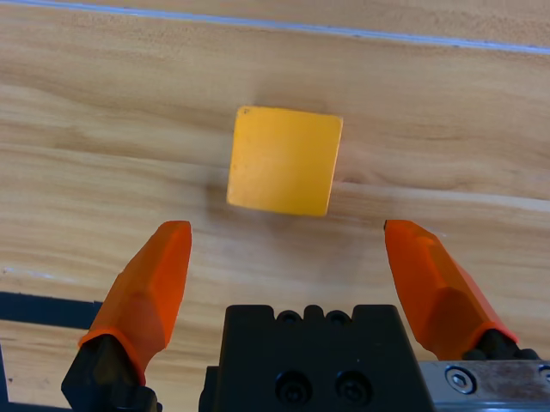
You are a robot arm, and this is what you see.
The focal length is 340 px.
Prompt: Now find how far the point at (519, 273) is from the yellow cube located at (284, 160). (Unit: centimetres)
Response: Approximately 14.3 cm.

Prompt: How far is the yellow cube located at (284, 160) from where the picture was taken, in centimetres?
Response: Approximately 12.5 cm.

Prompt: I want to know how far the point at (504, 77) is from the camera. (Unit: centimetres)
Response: Approximately 14.9 cm.

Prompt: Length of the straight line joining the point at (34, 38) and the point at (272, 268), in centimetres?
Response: Approximately 16.0 cm.

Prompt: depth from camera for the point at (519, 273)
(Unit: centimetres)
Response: Approximately 17.4 cm.

